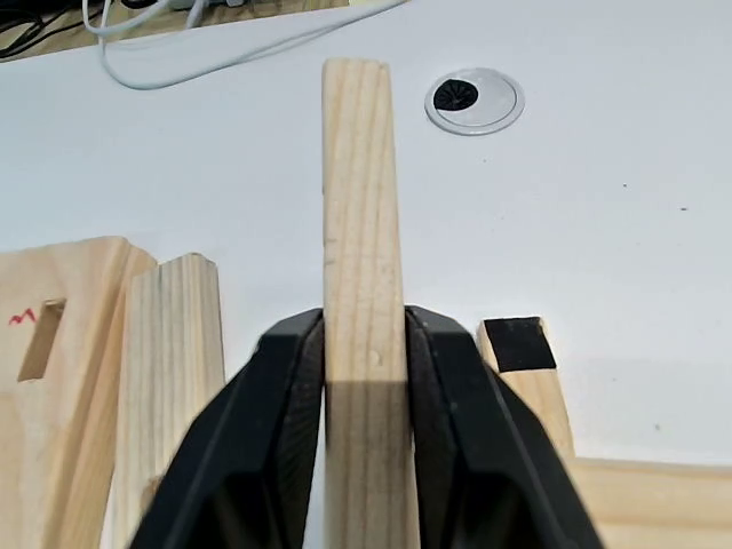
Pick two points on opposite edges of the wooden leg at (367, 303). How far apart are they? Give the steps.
Actual span ≈ 2.2 cm
Endpoints: (323, 304), (402, 303)
Span in pixels = √((402 − 323)² + (304 − 303)²) = 79 px
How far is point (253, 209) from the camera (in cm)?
20.0
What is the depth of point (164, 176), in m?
0.221
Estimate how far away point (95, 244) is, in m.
0.168
